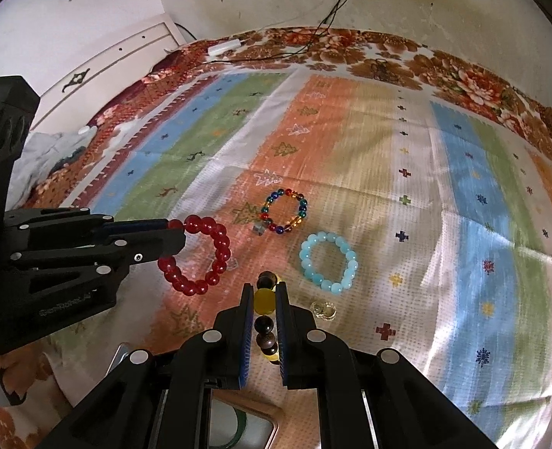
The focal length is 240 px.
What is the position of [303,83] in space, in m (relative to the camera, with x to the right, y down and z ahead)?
(0.070, -0.351, 0.511)

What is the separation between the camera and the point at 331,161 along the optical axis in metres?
0.335

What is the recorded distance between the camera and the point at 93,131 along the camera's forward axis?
0.535 m

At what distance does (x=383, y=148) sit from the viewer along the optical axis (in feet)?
1.122

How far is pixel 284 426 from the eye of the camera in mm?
151

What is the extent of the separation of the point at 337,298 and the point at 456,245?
0.556ft

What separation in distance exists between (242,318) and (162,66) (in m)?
1.121

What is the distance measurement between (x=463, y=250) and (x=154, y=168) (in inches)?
19.48

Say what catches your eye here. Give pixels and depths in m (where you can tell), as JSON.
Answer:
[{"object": "white cabinet", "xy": [115, 60], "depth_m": 0.654}, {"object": "black-and-yellow bead bracelet", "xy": [263, 303]}]

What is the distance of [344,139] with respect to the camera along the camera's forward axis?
0.365m

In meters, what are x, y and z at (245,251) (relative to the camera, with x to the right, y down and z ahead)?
(-0.035, 0.030, 0.266)

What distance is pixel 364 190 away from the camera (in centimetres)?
29.6

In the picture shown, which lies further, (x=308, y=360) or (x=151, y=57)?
(x=151, y=57)

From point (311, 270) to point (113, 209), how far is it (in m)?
0.335

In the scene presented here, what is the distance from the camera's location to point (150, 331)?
0.701 ft

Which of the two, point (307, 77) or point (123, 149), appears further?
point (307, 77)

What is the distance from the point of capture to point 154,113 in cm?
54.1

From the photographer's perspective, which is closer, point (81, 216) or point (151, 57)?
point (81, 216)
